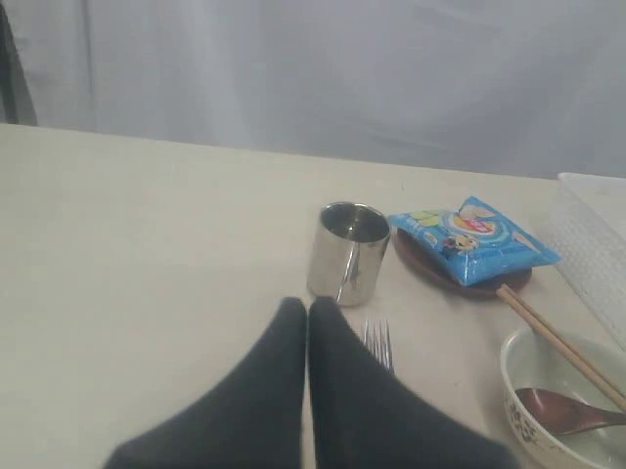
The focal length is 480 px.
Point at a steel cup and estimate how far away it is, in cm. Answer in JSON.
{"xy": [349, 252], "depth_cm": 42.2}
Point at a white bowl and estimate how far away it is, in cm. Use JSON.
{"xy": [533, 366], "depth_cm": 40.4}
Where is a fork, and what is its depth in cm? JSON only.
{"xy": [379, 347], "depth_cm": 42.7}
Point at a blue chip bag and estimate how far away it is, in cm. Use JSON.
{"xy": [473, 240], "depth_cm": 50.2}
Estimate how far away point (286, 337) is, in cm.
9.1
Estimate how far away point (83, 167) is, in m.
0.617
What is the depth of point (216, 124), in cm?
107.2
